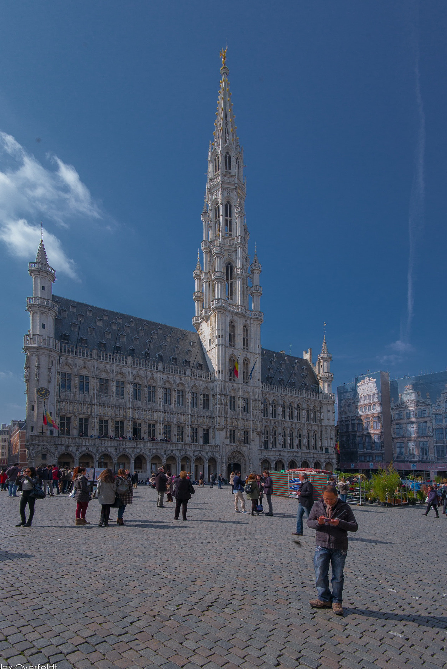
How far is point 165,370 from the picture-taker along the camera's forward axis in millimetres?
59067

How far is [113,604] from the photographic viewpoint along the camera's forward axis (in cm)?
635

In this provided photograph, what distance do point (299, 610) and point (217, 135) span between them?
79907mm

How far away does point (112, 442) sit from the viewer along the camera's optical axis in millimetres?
49806

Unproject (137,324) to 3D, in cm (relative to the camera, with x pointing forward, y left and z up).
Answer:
(6224, 1166, 135)

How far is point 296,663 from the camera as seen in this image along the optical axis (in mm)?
4936

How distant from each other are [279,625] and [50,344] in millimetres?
45523

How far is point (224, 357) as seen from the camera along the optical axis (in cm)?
6429

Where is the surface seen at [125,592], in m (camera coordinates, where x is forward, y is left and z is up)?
(6.90, 1.45, -3.82)

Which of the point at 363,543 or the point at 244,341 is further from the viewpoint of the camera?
the point at 244,341

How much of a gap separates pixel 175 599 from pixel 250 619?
3.97 feet

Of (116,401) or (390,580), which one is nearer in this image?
(390,580)

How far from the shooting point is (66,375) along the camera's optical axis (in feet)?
163

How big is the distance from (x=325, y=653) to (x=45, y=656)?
3005 mm

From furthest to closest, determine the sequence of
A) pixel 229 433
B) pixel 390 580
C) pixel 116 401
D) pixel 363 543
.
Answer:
1. pixel 229 433
2. pixel 116 401
3. pixel 363 543
4. pixel 390 580

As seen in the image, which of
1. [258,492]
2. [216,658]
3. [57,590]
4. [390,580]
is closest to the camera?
[216,658]

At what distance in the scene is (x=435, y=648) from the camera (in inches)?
217

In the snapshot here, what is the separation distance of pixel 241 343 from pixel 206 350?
5385 millimetres

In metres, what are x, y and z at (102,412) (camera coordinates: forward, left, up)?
(51.84, 13.61, -8.82)

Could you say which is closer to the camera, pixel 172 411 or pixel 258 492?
pixel 258 492

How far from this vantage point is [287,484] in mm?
28878

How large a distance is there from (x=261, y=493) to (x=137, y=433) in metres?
35.7

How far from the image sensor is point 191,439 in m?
60.1
